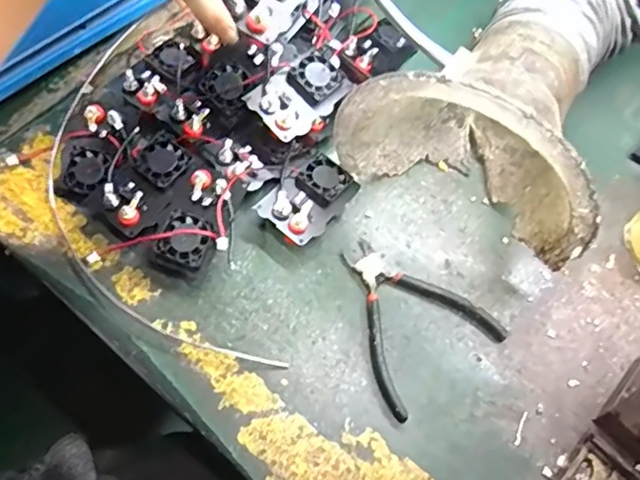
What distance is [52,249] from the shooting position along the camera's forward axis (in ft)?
1.537

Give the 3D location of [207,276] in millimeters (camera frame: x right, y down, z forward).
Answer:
(-96, 31, 469)

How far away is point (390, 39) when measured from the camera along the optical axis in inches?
22.14

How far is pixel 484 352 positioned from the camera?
0.462 metres

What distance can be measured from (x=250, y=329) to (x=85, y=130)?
23.2cm

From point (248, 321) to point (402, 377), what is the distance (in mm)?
135

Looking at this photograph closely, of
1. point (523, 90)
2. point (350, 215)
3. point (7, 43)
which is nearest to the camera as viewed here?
point (7, 43)

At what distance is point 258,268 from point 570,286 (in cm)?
27.7

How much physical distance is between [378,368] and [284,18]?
0.927ft

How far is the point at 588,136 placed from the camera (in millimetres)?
560

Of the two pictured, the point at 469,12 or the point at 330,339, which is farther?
the point at 469,12

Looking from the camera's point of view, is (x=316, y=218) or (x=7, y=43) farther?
(x=316, y=218)

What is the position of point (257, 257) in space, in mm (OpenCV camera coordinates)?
(-54, 15, 483)

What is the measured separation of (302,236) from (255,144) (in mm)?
103

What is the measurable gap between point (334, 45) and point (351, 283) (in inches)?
9.08

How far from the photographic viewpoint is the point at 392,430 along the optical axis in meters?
0.433

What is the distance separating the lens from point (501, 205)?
513 mm

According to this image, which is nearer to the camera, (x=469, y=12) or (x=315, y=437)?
(x=315, y=437)

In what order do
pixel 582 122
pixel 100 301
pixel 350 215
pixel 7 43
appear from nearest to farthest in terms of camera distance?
pixel 7 43, pixel 100 301, pixel 350 215, pixel 582 122

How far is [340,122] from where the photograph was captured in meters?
0.459

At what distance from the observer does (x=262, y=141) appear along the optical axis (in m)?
0.508

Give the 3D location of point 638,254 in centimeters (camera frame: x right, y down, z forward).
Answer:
(28.6, 1.3, 49.6)

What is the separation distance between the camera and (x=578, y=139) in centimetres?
56.0
